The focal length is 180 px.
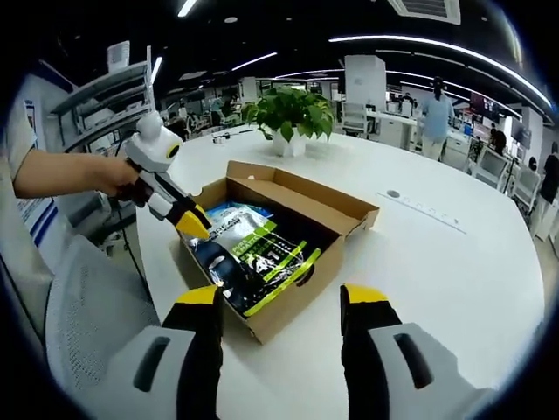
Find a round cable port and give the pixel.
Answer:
(393, 194)

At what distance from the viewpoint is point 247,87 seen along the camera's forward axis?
216.22 inches

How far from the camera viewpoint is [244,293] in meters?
0.183

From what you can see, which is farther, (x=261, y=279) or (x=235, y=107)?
(x=235, y=107)

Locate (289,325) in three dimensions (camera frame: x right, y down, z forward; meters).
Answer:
(0.012, 0.157, 0.207)

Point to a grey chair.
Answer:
(87, 315)

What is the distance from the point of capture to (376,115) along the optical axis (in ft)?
8.523

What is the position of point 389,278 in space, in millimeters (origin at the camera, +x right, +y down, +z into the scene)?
(178, 117, 245)

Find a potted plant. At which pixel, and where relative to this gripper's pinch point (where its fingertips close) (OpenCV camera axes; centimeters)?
[288, 114], offset (1.9, -39.4, 48.7)

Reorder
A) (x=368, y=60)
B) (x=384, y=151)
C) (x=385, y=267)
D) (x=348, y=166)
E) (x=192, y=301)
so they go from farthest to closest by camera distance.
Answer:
(x=368, y=60) → (x=384, y=151) → (x=348, y=166) → (x=385, y=267) → (x=192, y=301)

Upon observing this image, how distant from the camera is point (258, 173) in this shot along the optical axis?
1.543ft

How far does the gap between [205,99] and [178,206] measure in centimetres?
661.2

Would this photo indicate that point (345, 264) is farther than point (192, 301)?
Yes

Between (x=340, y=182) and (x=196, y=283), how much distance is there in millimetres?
460

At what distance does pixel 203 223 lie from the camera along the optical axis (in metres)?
0.268

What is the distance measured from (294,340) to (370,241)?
0.747 feet

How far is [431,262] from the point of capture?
24.9 centimetres

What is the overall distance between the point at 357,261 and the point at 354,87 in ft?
19.572

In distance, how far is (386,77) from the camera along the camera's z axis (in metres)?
4.250

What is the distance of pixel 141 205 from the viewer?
22.9 centimetres

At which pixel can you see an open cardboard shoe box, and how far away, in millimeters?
(288,307), 181 millimeters
